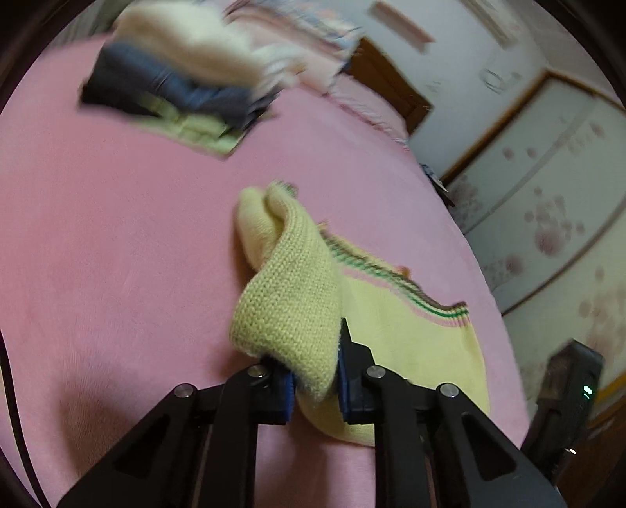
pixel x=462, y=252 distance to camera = 64.2 centimeters
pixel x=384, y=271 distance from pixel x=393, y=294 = 3.4 centimeters
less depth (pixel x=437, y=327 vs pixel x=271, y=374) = pixel x=271, y=374
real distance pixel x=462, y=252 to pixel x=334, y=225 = 56.5 centimeters
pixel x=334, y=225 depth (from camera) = 28.5 centimeters
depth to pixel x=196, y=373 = 10.9 centimeters
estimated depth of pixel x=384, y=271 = 27.1 centimeters
